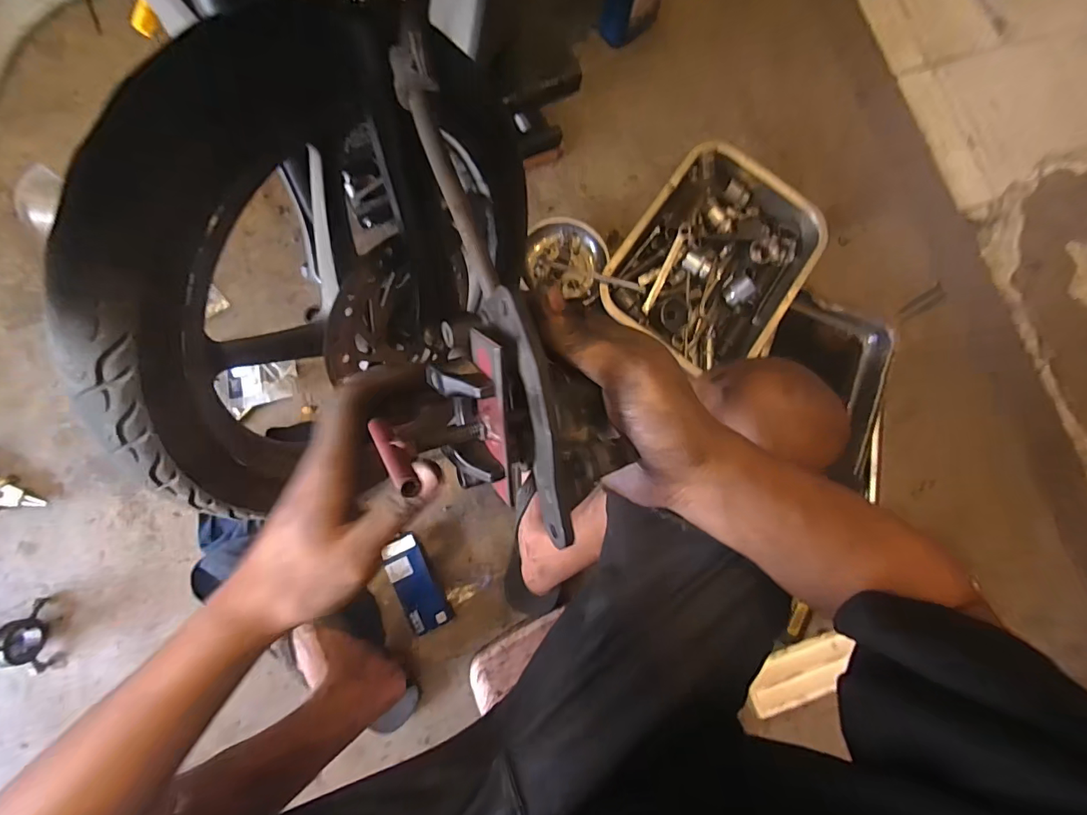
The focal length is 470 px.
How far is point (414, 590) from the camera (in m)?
0.66
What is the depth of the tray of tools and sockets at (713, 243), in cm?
76.4
